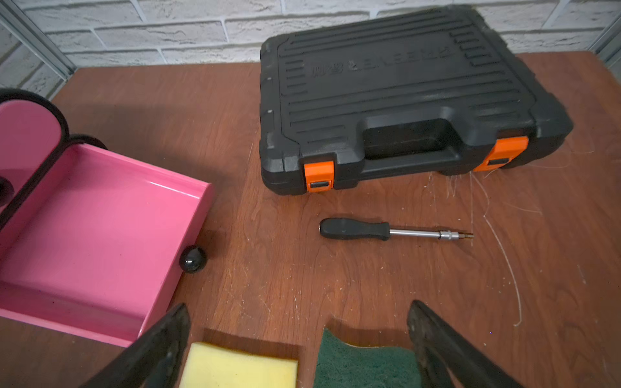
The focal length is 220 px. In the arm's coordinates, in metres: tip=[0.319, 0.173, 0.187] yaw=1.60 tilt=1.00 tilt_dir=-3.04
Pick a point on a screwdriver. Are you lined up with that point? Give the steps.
Screwdriver: pixel (335, 228)
Going straight down, the gripper lands at: (316, 322)
Offset right in the image ≈ 0.026 m
Offset up in the image ≈ 0.096 m
Image right, in the arm's axes = (cos(yaw), sin(yaw)) = (cos(1.60), sin(1.60)) = (-0.029, 1.000)
Image up, in the arm's axes = (-sin(yaw), cos(yaw)) = (-1.000, -0.029)
Move = offset right × image right + offset up × image up = 0.026 × (-0.029, 1.000) + 0.096 × (-1.000, -0.029) = (-0.097, 0.023) m
Goal = tip + move = (0.319, 0.173) + (-0.097, 0.023) = (0.222, 0.196) m
Length of the move = √((-0.097)² + 0.023²) = 0.100 m
Lined up (within 0.02 m)? 0.100 ≥ 0.02, so no
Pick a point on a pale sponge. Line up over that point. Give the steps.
Pale sponge: pixel (216, 367)
Going straight down, the gripper lands at: (316, 322)
Offset right in the image ≈ -0.104 m
Offset up in the image ≈ -0.039 m
Image right, in the arm's axes = (cos(yaw), sin(yaw)) = (cos(1.60), sin(1.60)) = (-0.029, 1.000)
Image up, in the arm's axes = (-sin(yaw), cos(yaw)) = (-1.000, -0.029)
Move = offset right × image right + offset up × image up = -0.104 × (-0.029, 1.000) + (-0.039) × (-1.000, -0.029) = (0.042, -0.103) m
Goal = tip + move = (0.319, 0.173) + (0.042, -0.103) = (0.361, 0.070) m
Length of the move = √(0.042² + (-0.103)²) = 0.111 m
Lined up to begin with (within 0.02 m)? 0.111 ≥ 0.02, so no
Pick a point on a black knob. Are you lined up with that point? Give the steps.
Black knob: pixel (192, 260)
Going straight down, the gripper lands at: (316, 322)
Offset right in the image ≈ -0.137 m
Offset up in the image ≈ 0.055 m
Image right, in the arm's axes = (cos(yaw), sin(yaw)) = (cos(1.60), sin(1.60)) = (-0.029, 1.000)
Image up, in the arm's axes = (-sin(yaw), cos(yaw)) = (-1.000, -0.029)
Move = offset right × image right + offset up × image up = -0.137 × (-0.029, 1.000) + 0.055 × (-1.000, -0.029) = (-0.051, -0.139) m
Goal = tip + move = (0.319, 0.173) + (-0.051, -0.139) = (0.268, 0.034) m
Length of the move = √((-0.051)² + (-0.139)²) = 0.148 m
Lined up (within 0.02 m)? 0.148 ≥ 0.02, so no
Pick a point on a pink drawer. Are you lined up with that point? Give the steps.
Pink drawer: pixel (102, 224)
Going straight down, the gripper lands at: (316, 322)
Offset right in the image ≈ -0.257 m
Offset up in the image ≈ 0.094 m
Image right, in the arm's axes = (cos(yaw), sin(yaw)) = (cos(1.60), sin(1.60)) = (-0.029, 1.000)
Image up, in the arm's axes = (-sin(yaw), cos(yaw)) = (-1.000, -0.029)
Move = offset right × image right + offset up × image up = -0.257 × (-0.029, 1.000) + 0.094 × (-1.000, -0.029) = (-0.087, -0.260) m
Goal = tip + move = (0.319, 0.173) + (-0.087, -0.260) = (0.232, -0.087) m
Length of the move = √((-0.087)² + (-0.260)²) = 0.274 m
Lined up (within 0.02 m)? 0.274 ≥ 0.02, so no
